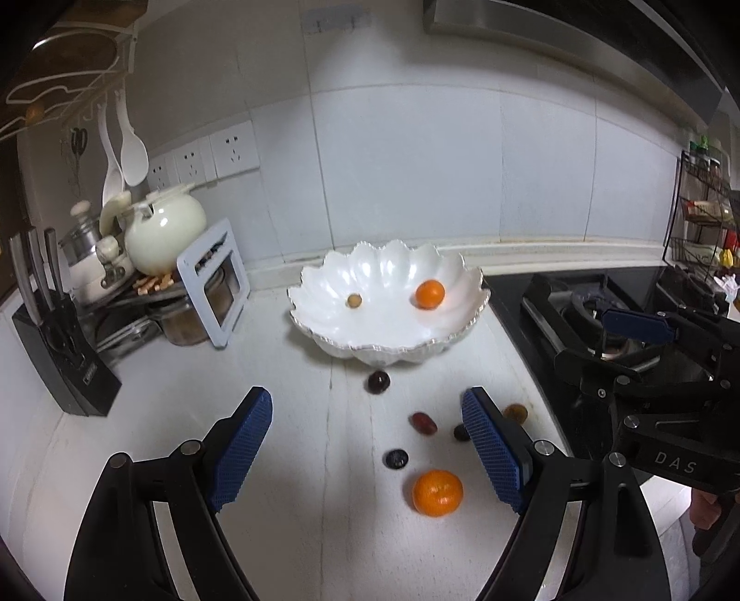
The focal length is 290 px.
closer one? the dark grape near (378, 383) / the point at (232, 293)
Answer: dark grape near (378, 383)
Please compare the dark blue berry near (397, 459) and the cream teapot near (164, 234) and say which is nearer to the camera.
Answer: dark blue berry
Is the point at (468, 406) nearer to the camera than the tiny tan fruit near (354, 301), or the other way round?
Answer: point at (468, 406)
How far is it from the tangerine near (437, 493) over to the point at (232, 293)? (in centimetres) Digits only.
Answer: 47.5
